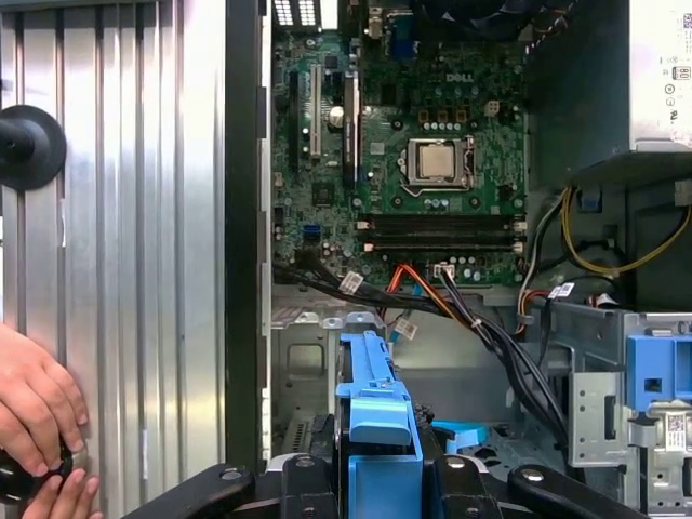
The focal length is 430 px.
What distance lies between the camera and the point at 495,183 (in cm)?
41.7

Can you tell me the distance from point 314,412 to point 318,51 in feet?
1.16

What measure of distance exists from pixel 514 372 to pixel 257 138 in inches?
9.80

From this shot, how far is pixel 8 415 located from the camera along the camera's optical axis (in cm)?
36.4

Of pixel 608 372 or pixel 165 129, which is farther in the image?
pixel 165 129

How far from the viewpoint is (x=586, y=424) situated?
269 mm

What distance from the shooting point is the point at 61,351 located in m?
0.42

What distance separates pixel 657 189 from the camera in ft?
1.25

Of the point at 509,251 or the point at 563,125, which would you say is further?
the point at 509,251

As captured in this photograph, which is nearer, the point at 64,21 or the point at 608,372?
the point at 608,372

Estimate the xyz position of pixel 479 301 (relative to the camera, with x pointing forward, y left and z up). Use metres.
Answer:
(0.425, -0.132, -0.037)

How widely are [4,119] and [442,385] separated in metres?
0.51

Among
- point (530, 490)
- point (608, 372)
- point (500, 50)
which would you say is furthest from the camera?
point (500, 50)

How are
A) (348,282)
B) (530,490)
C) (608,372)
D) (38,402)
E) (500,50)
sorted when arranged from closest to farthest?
(530,490) → (608,372) → (348,282) → (38,402) → (500,50)

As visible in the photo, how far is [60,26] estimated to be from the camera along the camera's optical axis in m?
0.42

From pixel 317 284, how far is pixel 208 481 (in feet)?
0.85

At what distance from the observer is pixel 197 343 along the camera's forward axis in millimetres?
426

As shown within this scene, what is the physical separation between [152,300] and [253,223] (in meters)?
0.23

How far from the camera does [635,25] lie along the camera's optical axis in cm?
27.5

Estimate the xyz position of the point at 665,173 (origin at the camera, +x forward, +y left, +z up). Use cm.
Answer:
(34.2, -25.8, 7.3)

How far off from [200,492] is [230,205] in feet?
0.60

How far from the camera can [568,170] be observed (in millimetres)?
354

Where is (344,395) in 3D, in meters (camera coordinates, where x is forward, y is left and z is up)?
(0.143, 0.001, -0.044)
